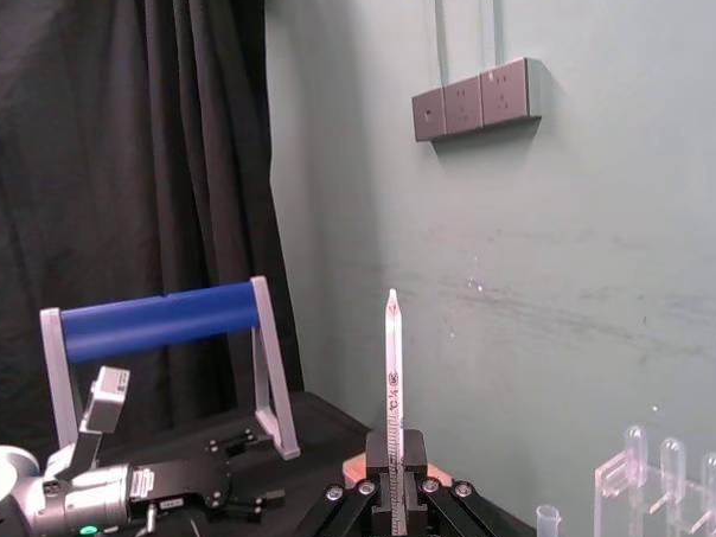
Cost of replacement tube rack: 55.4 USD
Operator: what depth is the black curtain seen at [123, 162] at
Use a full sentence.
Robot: The image puts the black curtain seen at [123, 162] at a depth of 1188 millimetres.
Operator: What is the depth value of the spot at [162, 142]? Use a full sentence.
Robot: The range from the camera to the spot at [162, 142] is 1114 millimetres.
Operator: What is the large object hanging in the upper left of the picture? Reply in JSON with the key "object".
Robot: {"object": "black curtain"}
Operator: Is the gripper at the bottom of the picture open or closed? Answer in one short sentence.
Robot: The gripper is closed around a thin upright object.
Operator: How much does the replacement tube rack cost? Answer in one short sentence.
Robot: The replacement tube rack costs 55.4 USD.
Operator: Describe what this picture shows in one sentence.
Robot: A black gripper holds a thin, clear graduated instrument upright in front of a pale green wall, with a robot arm, a blue and grey frame and a black curtain on the left and a rack of clear tubes on the right.
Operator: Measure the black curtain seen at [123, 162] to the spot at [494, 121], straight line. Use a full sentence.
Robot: In the real scene, the black curtain seen at [123, 162] and the spot at [494, 121] are separated by 922 millimetres, point to point.
